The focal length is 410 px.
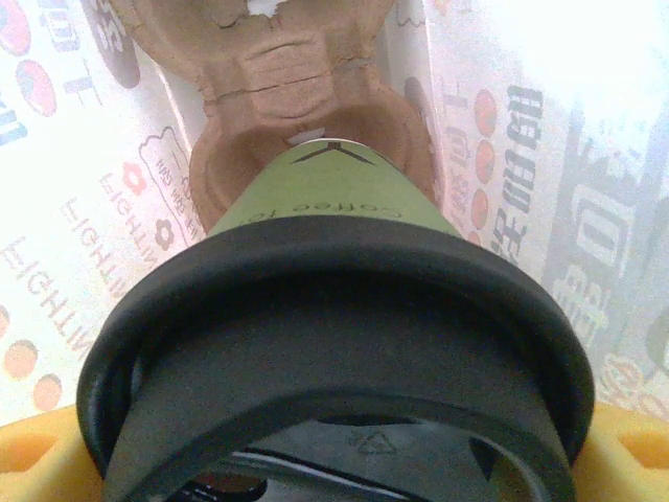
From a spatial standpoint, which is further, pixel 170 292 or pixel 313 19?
pixel 313 19

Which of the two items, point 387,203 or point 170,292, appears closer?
point 170,292

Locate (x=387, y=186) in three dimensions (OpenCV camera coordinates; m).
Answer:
(0.011, -0.015, 0.088)

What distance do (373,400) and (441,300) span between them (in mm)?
19

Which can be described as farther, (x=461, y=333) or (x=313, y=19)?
(x=313, y=19)

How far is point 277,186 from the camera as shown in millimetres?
92

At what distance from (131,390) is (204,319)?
0.022 meters

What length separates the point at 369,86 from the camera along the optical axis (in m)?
0.157

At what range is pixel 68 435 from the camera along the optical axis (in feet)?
0.243

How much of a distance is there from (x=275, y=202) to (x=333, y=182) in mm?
14

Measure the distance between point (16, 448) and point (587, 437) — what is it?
103mm

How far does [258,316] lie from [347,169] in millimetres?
51

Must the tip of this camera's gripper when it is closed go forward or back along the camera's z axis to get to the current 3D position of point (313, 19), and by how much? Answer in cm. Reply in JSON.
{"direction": "forward", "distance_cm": 5.3}

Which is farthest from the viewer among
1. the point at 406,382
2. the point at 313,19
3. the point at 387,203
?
the point at 313,19

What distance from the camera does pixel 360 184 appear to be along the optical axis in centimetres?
8.5

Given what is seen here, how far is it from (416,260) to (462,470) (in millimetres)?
47

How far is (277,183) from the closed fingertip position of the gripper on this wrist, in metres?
0.054

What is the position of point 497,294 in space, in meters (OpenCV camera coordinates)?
(0.022, 0.005, 0.056)

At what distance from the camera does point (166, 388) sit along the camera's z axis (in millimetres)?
56

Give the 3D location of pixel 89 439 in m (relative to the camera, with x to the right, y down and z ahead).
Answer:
(-0.042, 0.032, 0.070)

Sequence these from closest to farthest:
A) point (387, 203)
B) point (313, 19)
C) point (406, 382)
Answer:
point (406, 382) < point (387, 203) < point (313, 19)

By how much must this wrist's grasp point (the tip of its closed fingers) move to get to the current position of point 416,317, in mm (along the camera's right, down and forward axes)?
(10, -27, -38)

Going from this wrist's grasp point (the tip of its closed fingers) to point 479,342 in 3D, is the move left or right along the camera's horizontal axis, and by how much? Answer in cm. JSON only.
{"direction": "right", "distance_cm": 1.9}

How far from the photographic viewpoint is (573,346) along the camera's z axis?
0.199ft

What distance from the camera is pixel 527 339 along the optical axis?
0.063m

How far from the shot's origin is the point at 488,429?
5.1cm

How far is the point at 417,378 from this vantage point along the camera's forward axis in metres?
0.049
